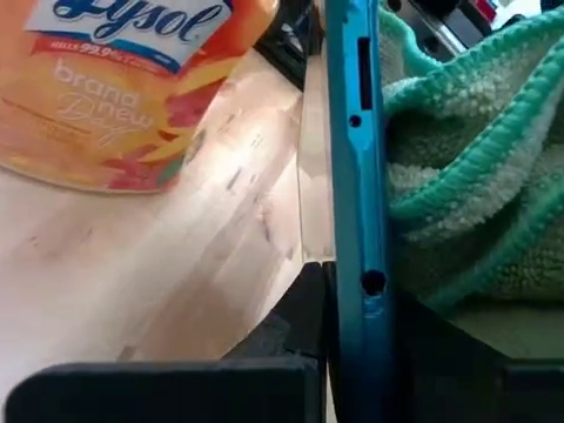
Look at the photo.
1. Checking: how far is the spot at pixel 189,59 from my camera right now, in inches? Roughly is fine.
Approximately 7 inches.
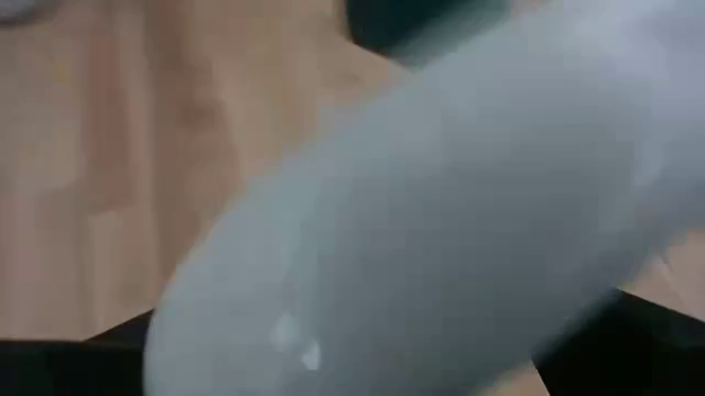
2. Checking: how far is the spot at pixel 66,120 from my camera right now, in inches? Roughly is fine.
Approximately 12 inches.
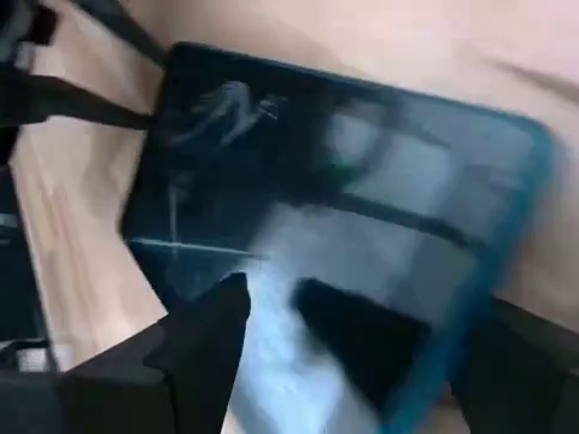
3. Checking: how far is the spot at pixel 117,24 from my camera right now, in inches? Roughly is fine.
Approximately 7 inches.
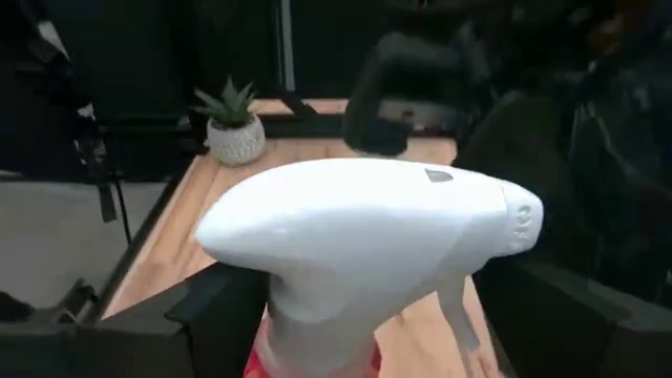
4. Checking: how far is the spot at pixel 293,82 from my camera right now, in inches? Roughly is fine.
Approximately 56 inches.
